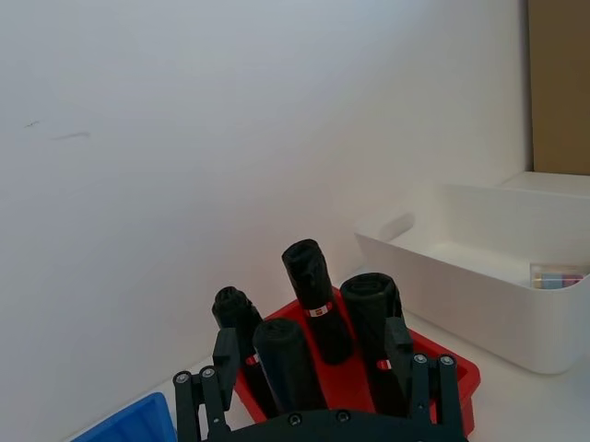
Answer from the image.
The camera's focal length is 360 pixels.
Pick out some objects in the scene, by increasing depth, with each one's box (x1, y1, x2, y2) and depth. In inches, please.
black cylindrical bottle: [253, 319, 326, 413], 10.6 in
black cylindrical bottle: [340, 273, 407, 416], 11.6 in
black cylindrical bottle: [212, 286, 277, 418], 13.8 in
black cylindrical bottle: [282, 239, 352, 365], 15.3 in
red plastic tray: [235, 289, 480, 436], 16.6 in
white plastic bin: [357, 185, 590, 374], 22.8 in
brown cardboard box: [528, 0, 590, 175], 27.3 in

